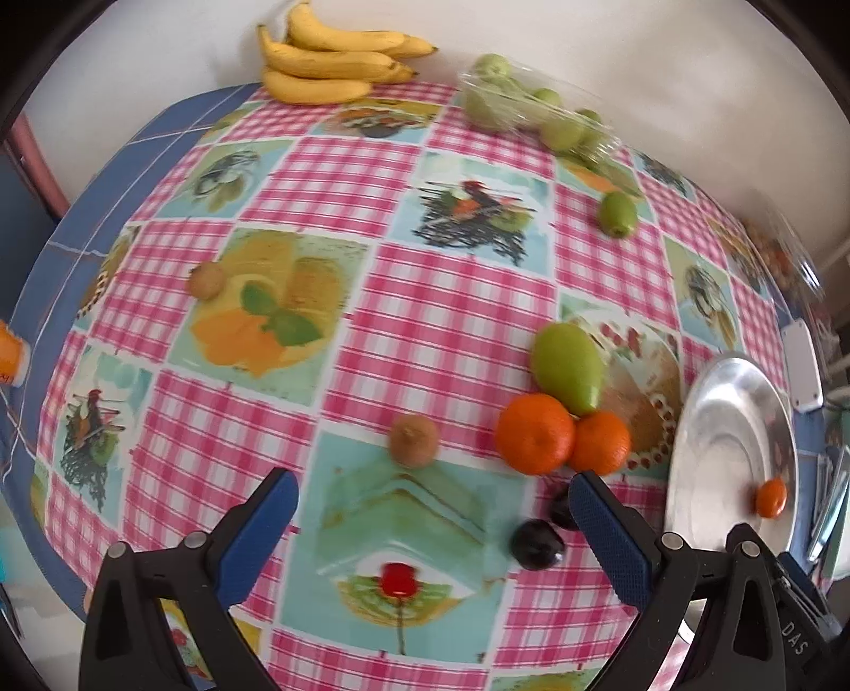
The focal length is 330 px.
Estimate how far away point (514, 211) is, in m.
0.23
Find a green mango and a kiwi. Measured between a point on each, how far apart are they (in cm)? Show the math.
Green mango: at (568, 369), depth ≈ 15.5 cm
Kiwi: at (414, 440), depth ≈ 14.6 cm
Gap across the image ≈ 8.4 cm
Depth gap = 15.5 - 14.6 = 0.9 cm
Total distance = √(gap across the image² + depth gap²) = √(8.4² + 0.9²) = 8.4 cm
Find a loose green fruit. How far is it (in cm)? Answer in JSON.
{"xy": [618, 213], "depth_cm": 21.0}
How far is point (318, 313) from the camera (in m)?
0.19
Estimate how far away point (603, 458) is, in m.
0.14
